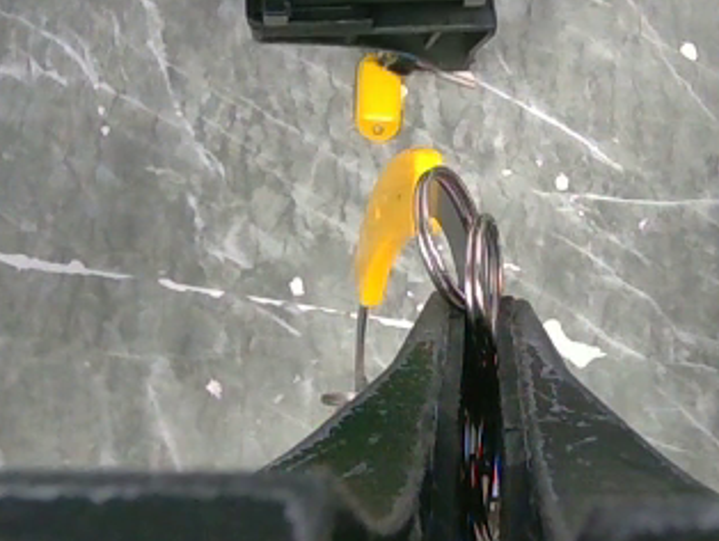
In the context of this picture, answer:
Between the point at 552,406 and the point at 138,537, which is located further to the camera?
the point at 552,406

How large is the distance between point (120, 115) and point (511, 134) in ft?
0.640

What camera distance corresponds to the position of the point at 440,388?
107 millimetres

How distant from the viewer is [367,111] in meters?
0.454

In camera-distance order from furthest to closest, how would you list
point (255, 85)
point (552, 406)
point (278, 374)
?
1. point (255, 85)
2. point (278, 374)
3. point (552, 406)

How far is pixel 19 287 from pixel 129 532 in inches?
17.04

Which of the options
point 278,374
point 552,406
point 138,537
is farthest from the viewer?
point 278,374

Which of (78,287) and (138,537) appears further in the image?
(78,287)

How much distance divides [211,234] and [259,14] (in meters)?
0.124

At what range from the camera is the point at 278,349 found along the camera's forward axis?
435 millimetres

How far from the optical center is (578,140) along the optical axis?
1.492ft

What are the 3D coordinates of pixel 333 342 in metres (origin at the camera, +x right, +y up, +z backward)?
(-0.011, -0.034, -0.436)

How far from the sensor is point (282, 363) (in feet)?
1.424

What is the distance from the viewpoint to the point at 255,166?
0.453m

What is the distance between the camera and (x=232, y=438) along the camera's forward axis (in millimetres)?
427

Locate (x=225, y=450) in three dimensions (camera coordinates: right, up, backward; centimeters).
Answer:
(-5.9, -8.1, -42.7)

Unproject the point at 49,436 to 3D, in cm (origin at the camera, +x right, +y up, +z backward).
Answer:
(-13.6, -7.3, -42.9)

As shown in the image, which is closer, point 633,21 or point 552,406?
point 552,406

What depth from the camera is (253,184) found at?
45.1 cm

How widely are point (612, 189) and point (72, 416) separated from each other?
279 millimetres

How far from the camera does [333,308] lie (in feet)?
1.440

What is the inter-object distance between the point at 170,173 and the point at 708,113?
11.03 inches
